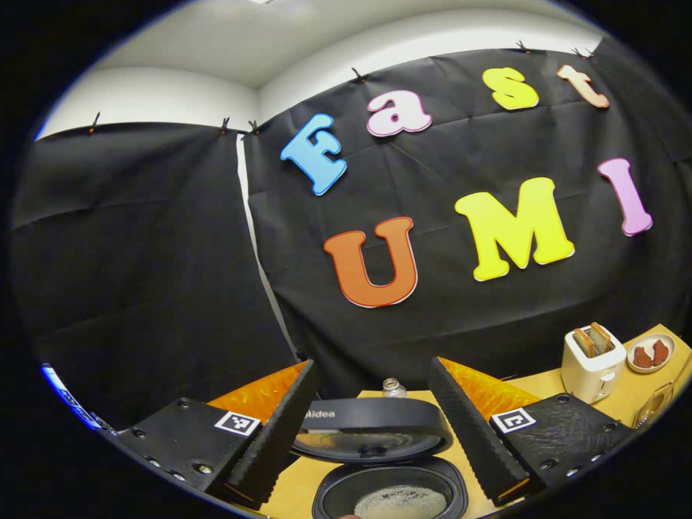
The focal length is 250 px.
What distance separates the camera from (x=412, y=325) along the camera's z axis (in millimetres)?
721

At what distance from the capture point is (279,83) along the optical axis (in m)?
1.20

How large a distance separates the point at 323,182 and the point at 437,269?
52.4 centimetres

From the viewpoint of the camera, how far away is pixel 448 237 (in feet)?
2.22

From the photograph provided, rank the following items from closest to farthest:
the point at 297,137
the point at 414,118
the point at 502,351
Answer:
the point at 502,351 → the point at 414,118 → the point at 297,137

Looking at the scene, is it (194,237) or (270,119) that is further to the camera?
(270,119)

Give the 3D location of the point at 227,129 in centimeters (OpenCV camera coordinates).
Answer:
(-58.1, -67.5, 88.4)

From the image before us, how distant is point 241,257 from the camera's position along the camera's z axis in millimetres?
906

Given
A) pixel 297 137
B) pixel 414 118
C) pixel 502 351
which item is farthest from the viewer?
pixel 297 137

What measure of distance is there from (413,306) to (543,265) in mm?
440

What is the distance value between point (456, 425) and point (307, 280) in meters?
0.83

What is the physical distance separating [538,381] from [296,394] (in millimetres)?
689

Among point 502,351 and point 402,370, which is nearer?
point 502,351

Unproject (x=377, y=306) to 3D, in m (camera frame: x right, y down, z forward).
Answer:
(0.099, 0.175, 0.771)

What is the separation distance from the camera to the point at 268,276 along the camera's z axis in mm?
953

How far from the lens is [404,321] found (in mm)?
733

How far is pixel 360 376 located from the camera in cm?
80.3

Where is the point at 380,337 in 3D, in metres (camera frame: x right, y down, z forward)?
(0.108, 0.293, 0.762)

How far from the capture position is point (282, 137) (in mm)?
916

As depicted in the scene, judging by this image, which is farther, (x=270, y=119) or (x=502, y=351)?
(x=270, y=119)

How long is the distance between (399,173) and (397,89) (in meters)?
0.44

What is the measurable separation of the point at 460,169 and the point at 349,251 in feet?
1.56

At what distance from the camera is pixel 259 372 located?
837mm
